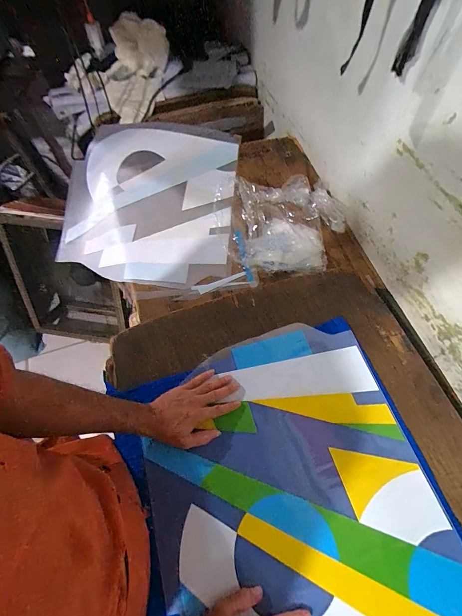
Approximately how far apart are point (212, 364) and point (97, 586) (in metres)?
0.37

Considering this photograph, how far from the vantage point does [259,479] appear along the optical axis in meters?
0.53

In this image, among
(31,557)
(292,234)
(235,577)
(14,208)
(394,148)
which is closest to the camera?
(31,557)

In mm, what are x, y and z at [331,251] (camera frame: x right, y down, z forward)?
(263, -149, 800)

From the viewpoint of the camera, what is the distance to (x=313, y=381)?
61.3 cm

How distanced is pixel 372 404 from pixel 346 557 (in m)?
0.25

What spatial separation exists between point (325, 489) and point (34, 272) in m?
1.49

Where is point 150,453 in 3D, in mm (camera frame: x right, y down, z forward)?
(-142, 257, 537)

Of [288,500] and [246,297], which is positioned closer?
[288,500]

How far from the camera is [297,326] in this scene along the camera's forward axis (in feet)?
2.16

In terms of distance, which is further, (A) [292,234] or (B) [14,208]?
(B) [14,208]

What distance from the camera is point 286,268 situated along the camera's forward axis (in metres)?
0.78

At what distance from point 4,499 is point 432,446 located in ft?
2.08

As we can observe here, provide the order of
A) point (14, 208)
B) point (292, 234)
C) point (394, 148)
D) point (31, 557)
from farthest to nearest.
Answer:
1. point (14, 208)
2. point (292, 234)
3. point (394, 148)
4. point (31, 557)

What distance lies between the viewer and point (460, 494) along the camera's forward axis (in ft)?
1.69

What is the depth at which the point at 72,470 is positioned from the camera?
1.180 ft

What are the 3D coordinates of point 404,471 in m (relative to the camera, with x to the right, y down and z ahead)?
(0.304, 0.286, 0.532)

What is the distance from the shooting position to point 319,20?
0.77m

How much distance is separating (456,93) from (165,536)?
836 mm

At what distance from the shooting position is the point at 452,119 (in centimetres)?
48.7

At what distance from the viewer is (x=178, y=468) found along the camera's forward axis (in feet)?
1.76

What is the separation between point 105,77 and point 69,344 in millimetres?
1165

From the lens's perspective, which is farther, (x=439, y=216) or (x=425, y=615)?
(x=439, y=216)
